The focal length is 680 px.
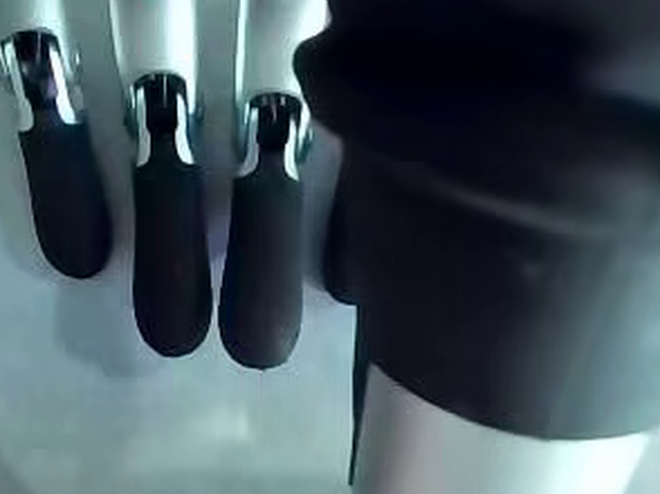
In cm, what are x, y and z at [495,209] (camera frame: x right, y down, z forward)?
(1.4, -0.3, 6.0)

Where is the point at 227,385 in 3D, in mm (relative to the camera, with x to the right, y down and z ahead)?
(-20, 27, 135)

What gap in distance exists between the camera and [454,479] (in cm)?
6.8

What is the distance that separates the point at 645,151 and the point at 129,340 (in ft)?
0.351

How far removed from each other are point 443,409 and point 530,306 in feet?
0.051

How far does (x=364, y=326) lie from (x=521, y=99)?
33 millimetres

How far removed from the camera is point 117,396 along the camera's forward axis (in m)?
0.135

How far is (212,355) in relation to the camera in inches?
5.34

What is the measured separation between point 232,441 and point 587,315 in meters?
0.096

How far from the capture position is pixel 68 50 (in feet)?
0.566

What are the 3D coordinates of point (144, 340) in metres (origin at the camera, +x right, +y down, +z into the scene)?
(-0.036, 0.018, 0.131)

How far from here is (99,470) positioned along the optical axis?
134 mm

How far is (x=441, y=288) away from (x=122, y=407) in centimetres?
9.2

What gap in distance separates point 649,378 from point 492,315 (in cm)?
1.2

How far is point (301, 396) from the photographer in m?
0.135

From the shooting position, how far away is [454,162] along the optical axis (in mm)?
61

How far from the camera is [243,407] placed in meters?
0.135

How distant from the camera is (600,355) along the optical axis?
5.2cm
